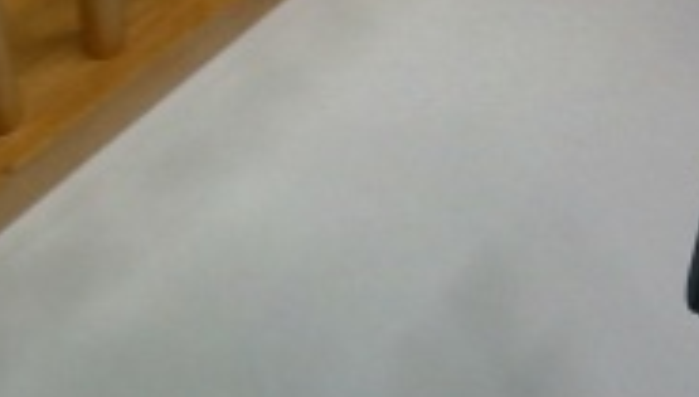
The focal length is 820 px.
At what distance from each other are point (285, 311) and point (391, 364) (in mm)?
22

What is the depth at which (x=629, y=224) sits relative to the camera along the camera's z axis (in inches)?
7.26

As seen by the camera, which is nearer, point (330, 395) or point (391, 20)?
point (330, 395)

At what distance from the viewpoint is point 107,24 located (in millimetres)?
165

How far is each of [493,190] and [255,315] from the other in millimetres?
60

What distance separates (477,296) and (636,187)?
0.05 meters

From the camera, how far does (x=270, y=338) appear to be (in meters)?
0.16

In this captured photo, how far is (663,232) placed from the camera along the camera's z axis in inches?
7.25

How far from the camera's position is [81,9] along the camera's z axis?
16.2 cm

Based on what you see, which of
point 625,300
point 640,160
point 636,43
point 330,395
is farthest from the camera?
point 636,43

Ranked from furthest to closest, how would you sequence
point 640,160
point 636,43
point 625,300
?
point 636,43 → point 640,160 → point 625,300

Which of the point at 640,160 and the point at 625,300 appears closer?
the point at 625,300

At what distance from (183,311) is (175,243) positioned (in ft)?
0.05

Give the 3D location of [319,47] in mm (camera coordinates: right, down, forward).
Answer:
(-8, -38, 205)

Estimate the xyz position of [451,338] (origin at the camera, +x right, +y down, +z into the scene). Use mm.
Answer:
(18, 26, 162)

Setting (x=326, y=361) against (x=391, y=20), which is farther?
(x=391, y=20)

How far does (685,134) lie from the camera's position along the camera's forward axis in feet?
0.67

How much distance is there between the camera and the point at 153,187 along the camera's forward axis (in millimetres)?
173

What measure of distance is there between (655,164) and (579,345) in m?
0.05

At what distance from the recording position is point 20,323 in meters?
0.15

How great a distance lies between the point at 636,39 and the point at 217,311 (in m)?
0.13

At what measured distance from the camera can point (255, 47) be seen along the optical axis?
20.3 centimetres

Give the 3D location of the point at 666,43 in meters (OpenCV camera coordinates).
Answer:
(0.080, -0.040, 0.222)
